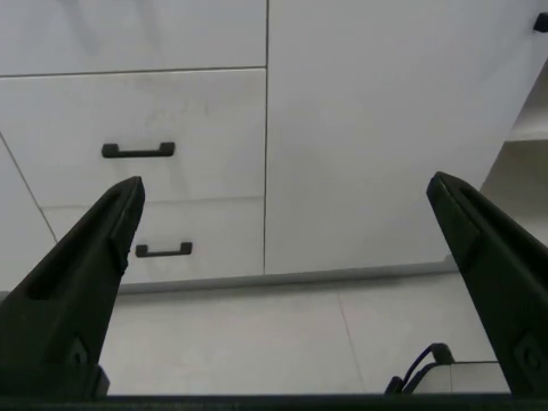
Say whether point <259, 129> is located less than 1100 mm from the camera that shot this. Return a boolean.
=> true
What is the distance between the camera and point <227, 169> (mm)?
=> roughly 580 mm
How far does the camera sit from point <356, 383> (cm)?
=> roughly 71.0 cm
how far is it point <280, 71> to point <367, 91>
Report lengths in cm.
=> roughly 12.8 cm
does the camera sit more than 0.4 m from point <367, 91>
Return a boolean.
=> true
